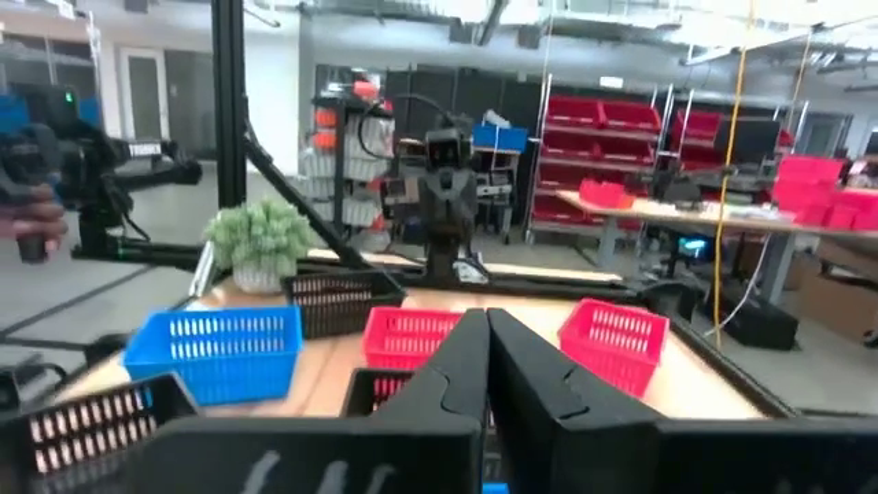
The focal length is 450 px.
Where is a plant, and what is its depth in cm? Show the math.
Pixel: (261, 235)
Opposite edges: (255, 268), (264, 199)
Size in pixels = √((264 - 255)² + (268 - 199)²) = 70 px
Real size ≈ 10.3 cm
Distance = focal length × real size / size in pixels = 450 × 10.3 / 70 = 66.2 cm
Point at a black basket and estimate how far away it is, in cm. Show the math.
Pixel: (327, 309)
Opposite edges: (300, 307), (405, 296)
Size in pixels = √((405 - 300)² + (307 - 296)²) = 106 px
Real size ≈ 13.2 cm
Distance = focal length × real size / size in pixels = 450 × 13.2 / 106 = 56.0 cm
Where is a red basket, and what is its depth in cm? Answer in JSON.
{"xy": [611, 335], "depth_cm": 60.6}
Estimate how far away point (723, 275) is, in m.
3.53
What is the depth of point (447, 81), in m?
4.45
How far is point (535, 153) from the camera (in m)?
4.44
